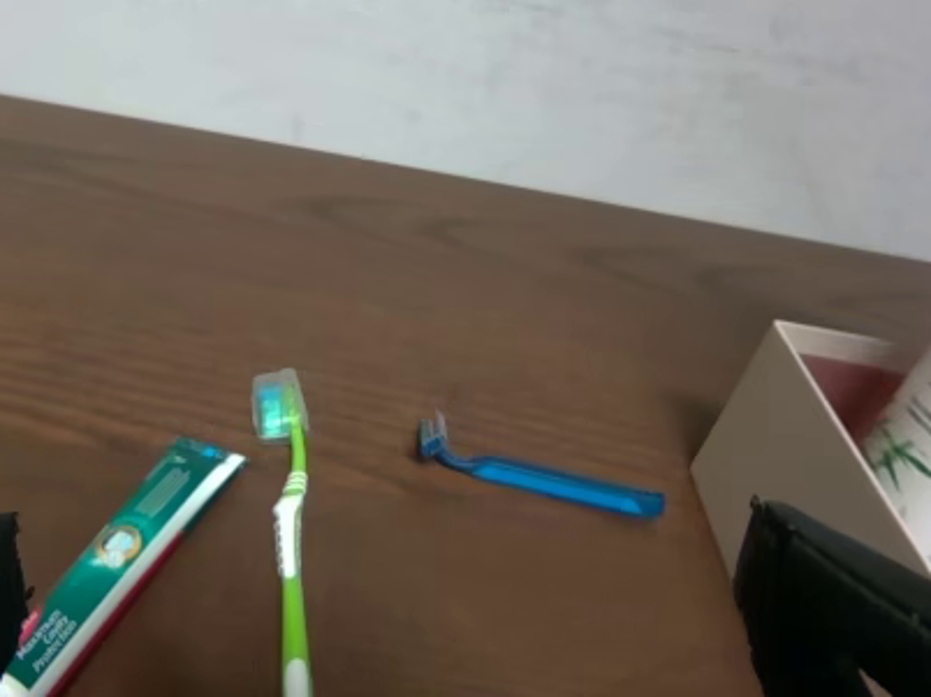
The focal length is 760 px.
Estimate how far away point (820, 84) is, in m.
0.566
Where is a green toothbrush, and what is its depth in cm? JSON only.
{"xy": [281, 420], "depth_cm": 33.0}
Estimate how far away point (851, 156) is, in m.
0.595
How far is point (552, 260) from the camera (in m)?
0.524
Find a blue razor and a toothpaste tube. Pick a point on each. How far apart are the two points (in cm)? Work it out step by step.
Blue razor: at (631, 501), depth: about 33.0 cm
Toothpaste tube: at (66, 628), depth: about 22.6 cm
Gap across the image: about 20.7 cm
Depth gap = 33.0 - 22.6 = 10.4 cm
Distance = sqrt(gap across the image^2 + depth gap^2) = sqrt(20.7^2 + 10.4^2) = 23.2 cm
